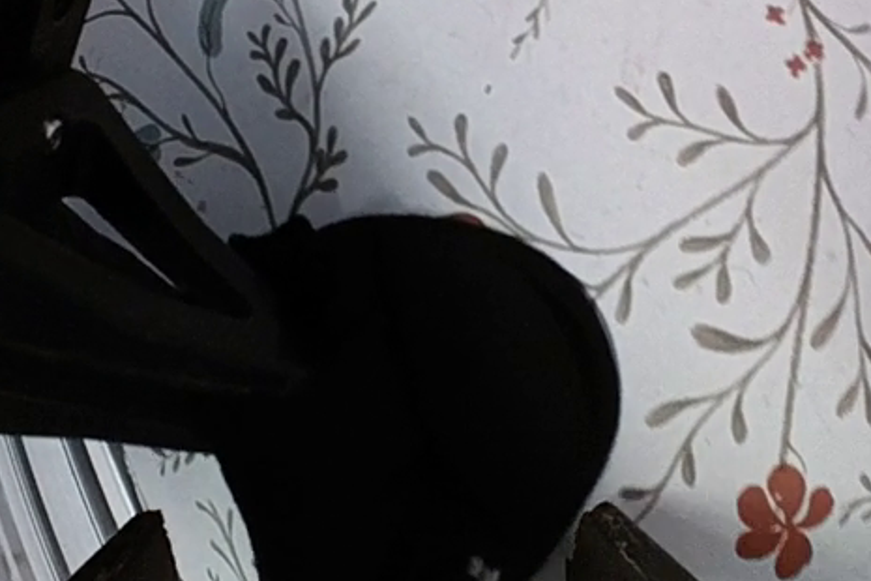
The range from the camera to the black sock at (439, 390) is ten centimetres.
Lining my fingers up with the black sock takes a sideways move of one centimetre right.
